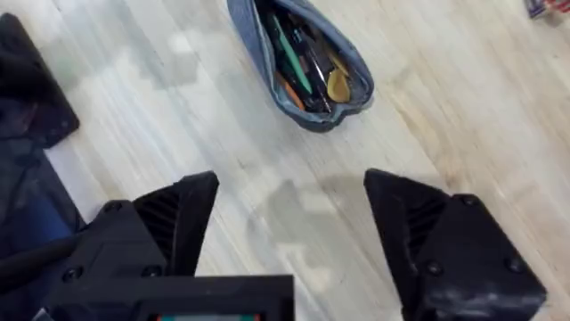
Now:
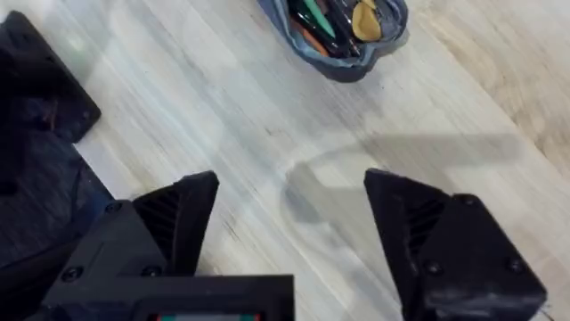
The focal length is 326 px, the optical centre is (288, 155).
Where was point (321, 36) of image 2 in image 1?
[301, 90]
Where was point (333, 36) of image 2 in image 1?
[310, 92]
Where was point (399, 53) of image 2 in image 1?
[363, 115]
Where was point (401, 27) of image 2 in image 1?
[367, 95]
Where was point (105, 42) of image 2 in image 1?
[97, 59]
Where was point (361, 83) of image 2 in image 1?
[328, 135]
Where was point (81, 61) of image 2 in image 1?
[69, 72]
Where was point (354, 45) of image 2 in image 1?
[327, 103]
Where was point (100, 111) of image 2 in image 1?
[79, 123]
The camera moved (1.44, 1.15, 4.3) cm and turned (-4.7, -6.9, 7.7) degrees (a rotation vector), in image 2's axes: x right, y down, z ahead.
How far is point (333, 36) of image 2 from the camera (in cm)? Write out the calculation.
Match in image 1: (310, 92)
Lens distortion: small
Without the rotation = (310, 92) rotated by (4.7, 6.9, -7.7) degrees = (340, 58)
Parallax in y = 58 - 36 = 22 px
Pixels from centre = 58 - 155 = -97 px
Depth = (focal length * move down - pixels from centre * move ahead) / parallax = (326 * 1.15 - (-97) * 4.3) / 22 = (374.9 - (-417.1)) / 22 = 792 / 22 = 36.0 cm
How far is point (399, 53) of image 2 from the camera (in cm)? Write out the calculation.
Match in image 1: (363, 115)
Lens distortion: small
Without the rotation = (363, 115) rotated by (4.7, 6.9, -7.7) degrees = (399, 73)
Parallax in y = 73 - 53 = 20 px
Pixels from centre = 73 - 155 = -82 px
Depth = (focal length * move down - pixels from centre * move ahead) / parallax = (326 * 1.15 - (-82) * 4.3) / 20 = (374.9 - (-352.6)) / 20 = 727.5 / 20 = 36.4 cm
